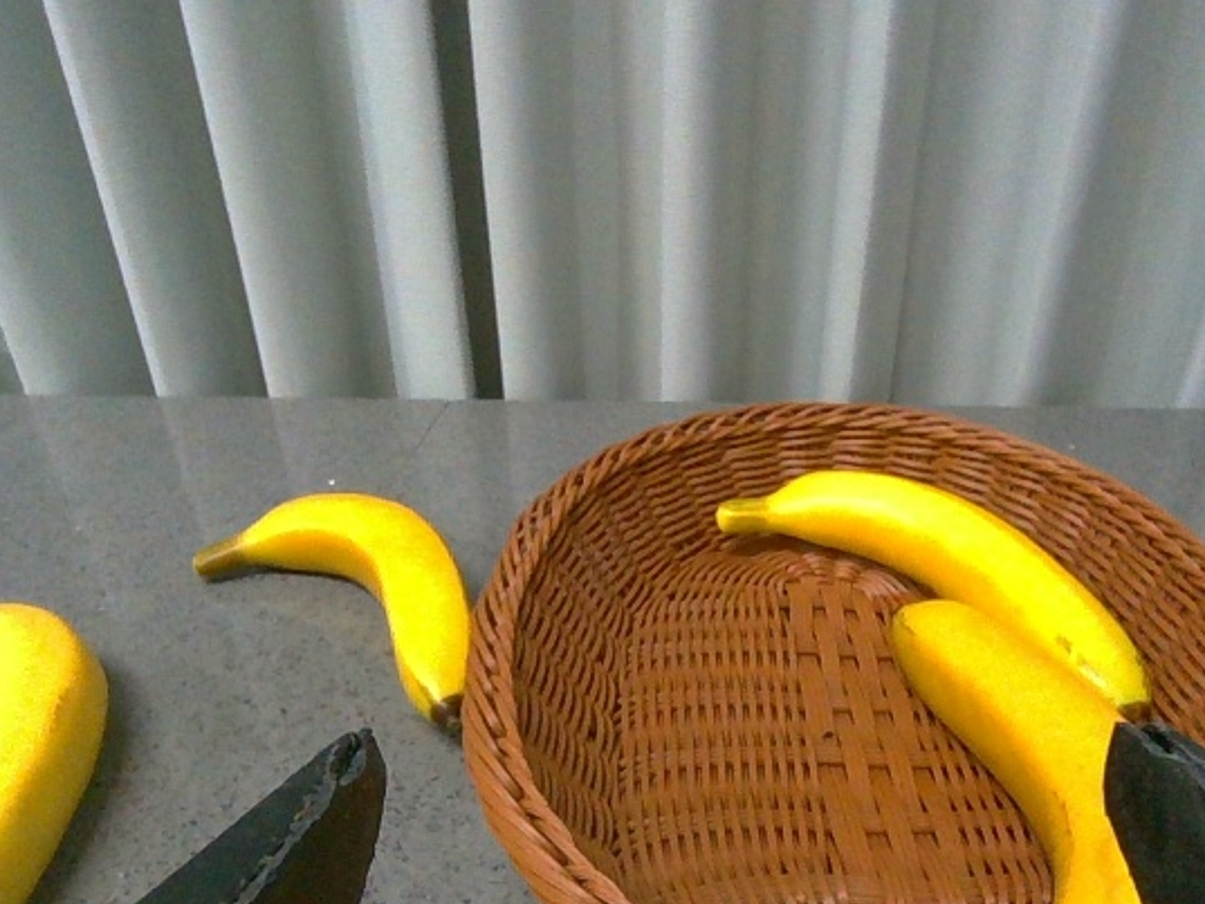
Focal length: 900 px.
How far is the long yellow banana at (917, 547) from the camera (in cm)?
37.8
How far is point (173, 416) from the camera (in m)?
0.62
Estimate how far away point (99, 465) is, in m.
0.55
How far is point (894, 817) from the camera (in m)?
0.29
